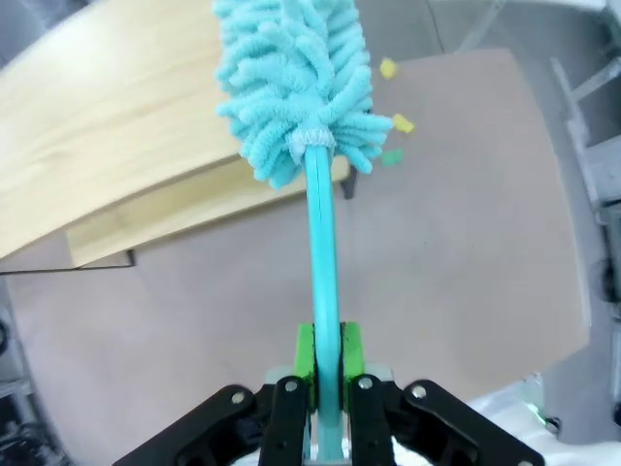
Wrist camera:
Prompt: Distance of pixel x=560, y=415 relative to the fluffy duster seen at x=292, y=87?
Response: 199.5 cm or so.

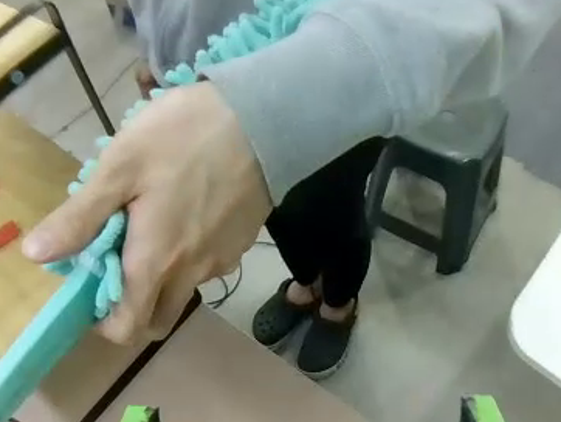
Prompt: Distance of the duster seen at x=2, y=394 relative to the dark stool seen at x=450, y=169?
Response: 114.4 cm or so.

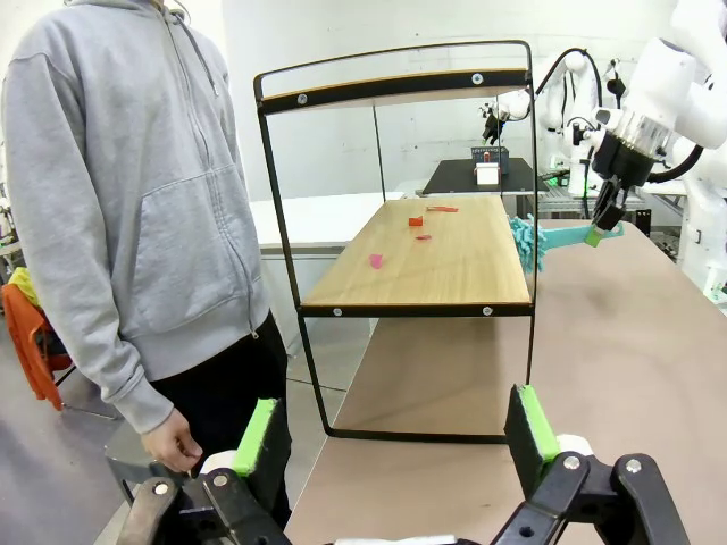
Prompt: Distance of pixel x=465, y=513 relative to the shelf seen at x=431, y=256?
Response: 25.8 cm or so.

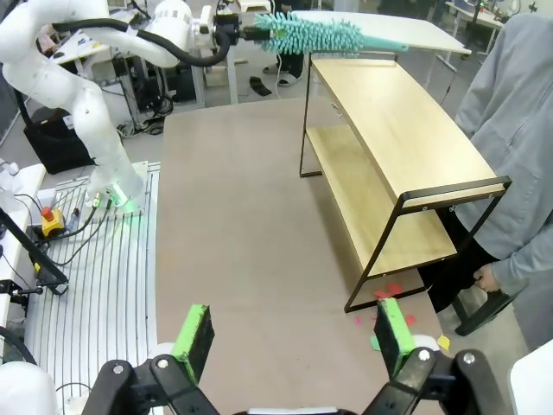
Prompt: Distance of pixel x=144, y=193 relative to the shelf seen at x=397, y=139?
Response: 84.9 cm or so.

